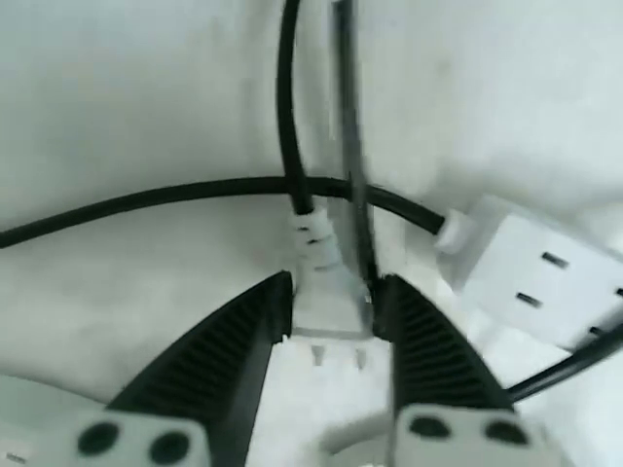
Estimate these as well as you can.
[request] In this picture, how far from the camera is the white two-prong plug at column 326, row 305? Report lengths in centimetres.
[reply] around 13.1 cm
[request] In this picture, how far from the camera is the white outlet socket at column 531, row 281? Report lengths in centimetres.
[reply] around 13.4 cm
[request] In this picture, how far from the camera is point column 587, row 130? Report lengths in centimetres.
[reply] around 13.8 cm
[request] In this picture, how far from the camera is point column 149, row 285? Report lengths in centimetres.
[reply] around 14.1 cm
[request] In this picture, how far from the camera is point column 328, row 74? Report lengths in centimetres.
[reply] around 12.8 cm
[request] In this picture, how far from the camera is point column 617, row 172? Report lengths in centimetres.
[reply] around 14.4 cm
